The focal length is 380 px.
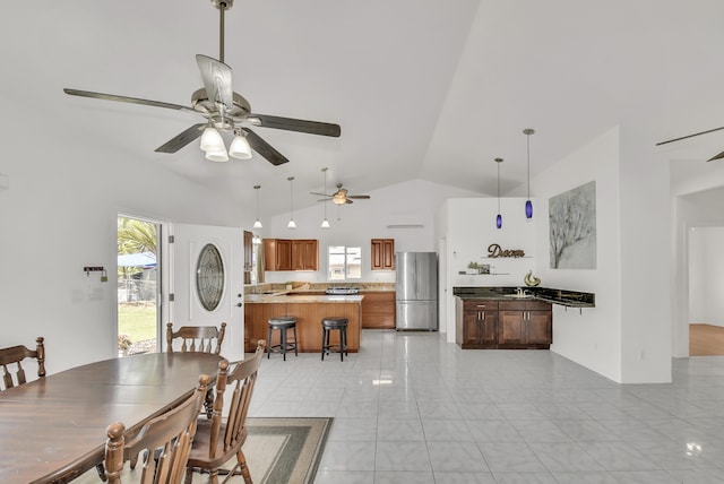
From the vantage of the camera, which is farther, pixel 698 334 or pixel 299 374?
pixel 698 334

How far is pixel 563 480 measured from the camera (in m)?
2.50

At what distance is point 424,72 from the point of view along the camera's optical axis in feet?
12.1

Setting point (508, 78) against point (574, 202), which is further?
point (574, 202)

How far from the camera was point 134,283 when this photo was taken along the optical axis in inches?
298

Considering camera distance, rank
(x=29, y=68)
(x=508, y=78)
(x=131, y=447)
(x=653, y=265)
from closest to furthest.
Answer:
(x=131, y=447) < (x=29, y=68) < (x=508, y=78) < (x=653, y=265)

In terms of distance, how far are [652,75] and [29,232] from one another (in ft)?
17.7

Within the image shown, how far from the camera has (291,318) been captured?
5.96m

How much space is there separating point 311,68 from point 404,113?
1821 mm

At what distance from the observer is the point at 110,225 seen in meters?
3.84

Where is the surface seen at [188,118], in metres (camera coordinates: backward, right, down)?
(-3.46, -1.58, -1.13)

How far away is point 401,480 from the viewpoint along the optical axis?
252 cm

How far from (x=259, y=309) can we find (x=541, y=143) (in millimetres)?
4947

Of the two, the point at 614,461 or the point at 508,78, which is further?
the point at 508,78

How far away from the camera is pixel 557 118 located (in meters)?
4.50

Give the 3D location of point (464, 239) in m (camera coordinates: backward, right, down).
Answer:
(-6.91, 1.86, -0.05)

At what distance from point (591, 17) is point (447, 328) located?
17.6ft

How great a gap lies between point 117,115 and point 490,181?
6489 mm

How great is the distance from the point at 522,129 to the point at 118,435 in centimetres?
521

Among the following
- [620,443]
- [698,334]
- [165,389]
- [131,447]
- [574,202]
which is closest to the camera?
[131,447]

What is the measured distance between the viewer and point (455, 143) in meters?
6.03

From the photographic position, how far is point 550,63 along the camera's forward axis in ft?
11.4

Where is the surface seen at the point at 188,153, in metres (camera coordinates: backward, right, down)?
(-4.44, -2.03, -1.04)
